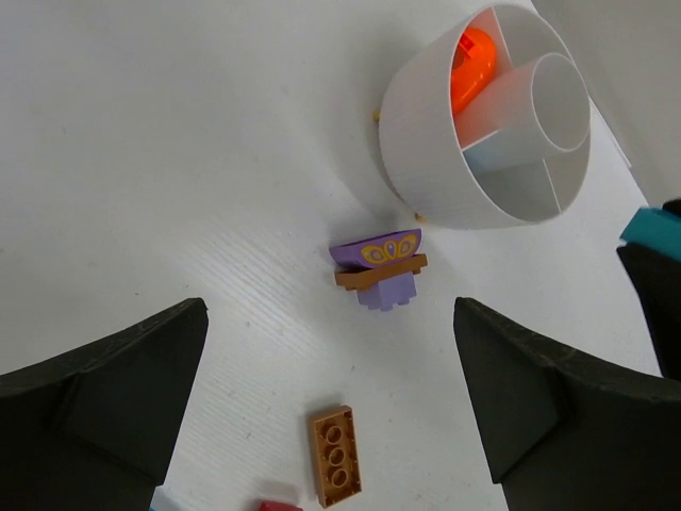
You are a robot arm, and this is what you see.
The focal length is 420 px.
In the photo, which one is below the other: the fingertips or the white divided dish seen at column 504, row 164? The fingertips
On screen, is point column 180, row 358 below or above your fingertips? Below
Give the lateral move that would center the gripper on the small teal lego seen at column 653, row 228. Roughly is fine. Right by 161 mm
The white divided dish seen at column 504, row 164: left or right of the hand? Right
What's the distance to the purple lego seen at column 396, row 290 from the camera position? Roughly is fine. About 300 mm
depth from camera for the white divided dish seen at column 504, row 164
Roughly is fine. About 294 mm
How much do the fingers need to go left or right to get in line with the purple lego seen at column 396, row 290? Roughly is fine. Right by 44 mm
